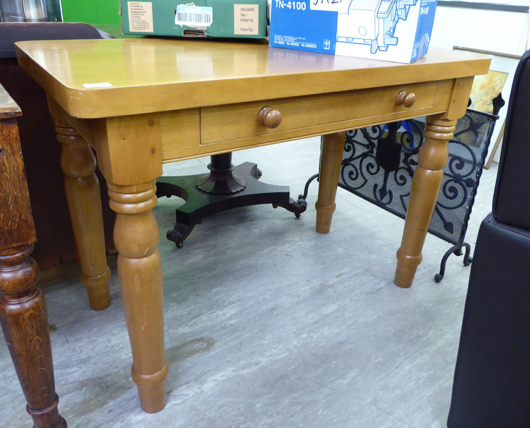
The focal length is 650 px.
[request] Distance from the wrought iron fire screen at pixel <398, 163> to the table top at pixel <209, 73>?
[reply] About 1.38 m
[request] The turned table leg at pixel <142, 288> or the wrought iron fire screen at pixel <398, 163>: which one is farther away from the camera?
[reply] The wrought iron fire screen
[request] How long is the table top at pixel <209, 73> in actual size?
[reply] About 1.11 m
